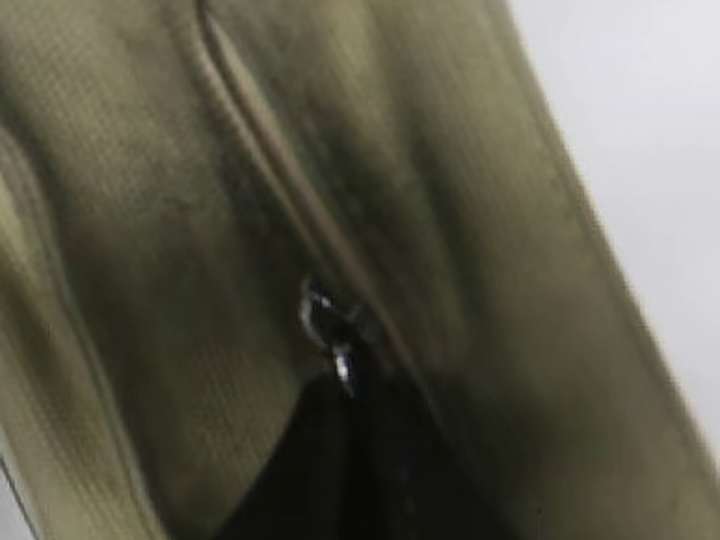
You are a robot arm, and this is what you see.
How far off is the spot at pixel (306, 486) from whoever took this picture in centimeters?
Estimated at 9.2 centimetres.
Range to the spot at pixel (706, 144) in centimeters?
30.7 centimetres.
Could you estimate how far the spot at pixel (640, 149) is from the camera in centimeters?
The spot at pixel (640, 149) sits about 30.3 centimetres away.
